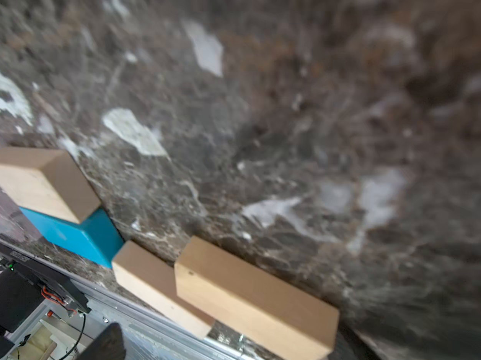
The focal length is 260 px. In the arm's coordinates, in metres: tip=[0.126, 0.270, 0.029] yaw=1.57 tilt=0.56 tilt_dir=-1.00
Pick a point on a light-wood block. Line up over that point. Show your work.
Light-wood block: pixel (261, 306)
Going straight down, the gripper lands at: (235, 319)
Error right in the picture ≈ 0.008 m
Error up in the picture ≈ 0.015 m
Picture right, in the arm's axes = (cos(yaw), sin(yaw)) = (cos(1.57), sin(1.57)) = (0.001, 1.000)
Picture up, in the arm's axes = (-sin(yaw), cos(yaw)) = (-1.000, 0.001)
Move = error right · picture right + error up · picture up = 0.008 · (0.001, 1.000) + 0.015 · (-1.000, 0.001) = (-0.015, 0.008) m
New position = tip + move = (0.126, 0.270) + (-0.015, 0.008) = (0.111, 0.278) m
Distance to move = √((-0.015)² + 0.008²) = 0.017 m
Lined up already (within 0.02 m)? 0.017 < 0.02, so yes
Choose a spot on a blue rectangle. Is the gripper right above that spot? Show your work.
Blue rectangle: pixel (93, 239)
Going straight down, the gripper lands at: (235, 319)
Error right in the picture ≈ -0.077 m
Error up in the picture ≈ 0.001 m
Picture right, in the arm's axes = (cos(yaw), sin(yaw)) = (cos(1.57), sin(1.57)) = (0.001, 1.000)
Picture up, in the arm's axes = (-sin(yaw), cos(yaw)) = (-1.000, 0.001)
Move = error right · picture right + error up · picture up = -0.077 · (0.001, 1.000) + 0.001 · (-1.000, 0.001) = (-0.001, -0.077) m
New position = tip + move = (0.126, 0.270) + (-0.001, -0.077) = (0.125, 0.193) m
Distance to move = √((-0.001)² + (-0.077)²) = 0.077 m
Lined up (within 0.02 m)? 0.077 ≥ 0.02, so no
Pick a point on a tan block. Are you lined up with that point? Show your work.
Tan block: pixel (39, 175)
Going straight down, the gripper lands at: (235, 319)
Error right in the picture ≈ -0.086 m
Error up in the picture ≈ 0.037 m
Picture right, in the arm's axes = (cos(yaw), sin(yaw)) = (cos(1.57), sin(1.57)) = (0.001, 1.000)
Picture up, in the arm's axes = (-sin(yaw), cos(yaw)) = (-1.000, 0.001)
Move = error right · picture right + error up · picture up = -0.086 · (0.001, 1.000) + 0.037 · (-1.000, 0.001) = (-0.037, -0.086) m
New position = tip + move = (0.126, 0.270) + (-0.037, -0.086) = (0.089, 0.184) m
Distance to move = √((-0.037)² + (-0.086)²) = 0.094 m
Lined up (within 0.02 m)? 0.094 ≥ 0.02, so no
